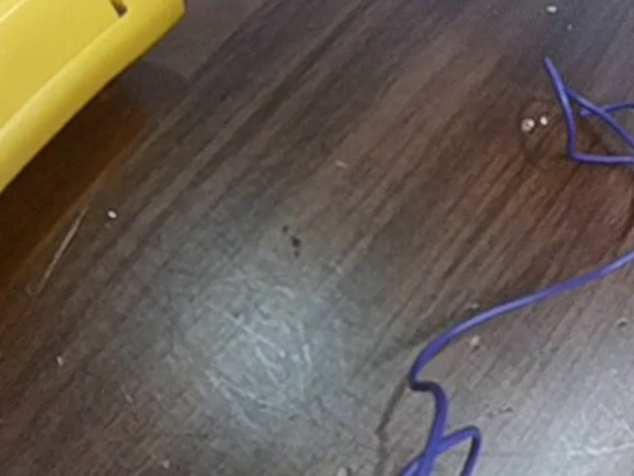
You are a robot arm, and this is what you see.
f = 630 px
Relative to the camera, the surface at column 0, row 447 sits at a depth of 12.0 centimeters.
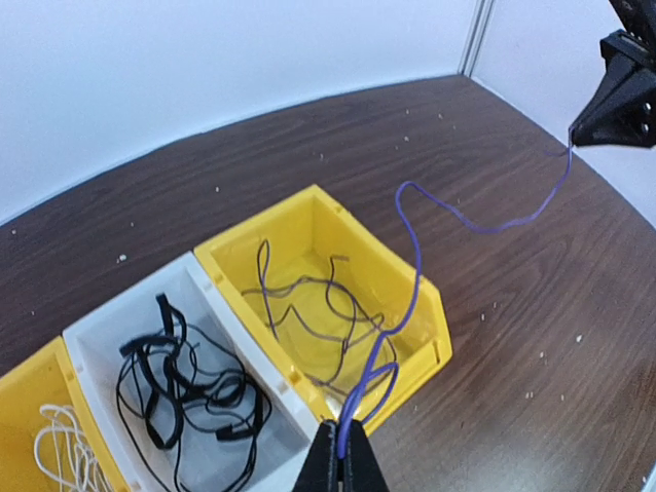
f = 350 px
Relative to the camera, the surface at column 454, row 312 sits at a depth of 31.7 centimeters.
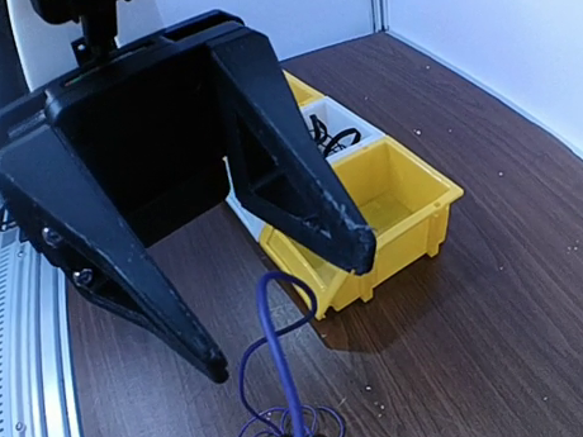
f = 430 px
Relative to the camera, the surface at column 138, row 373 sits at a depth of 39.7 centimeters.
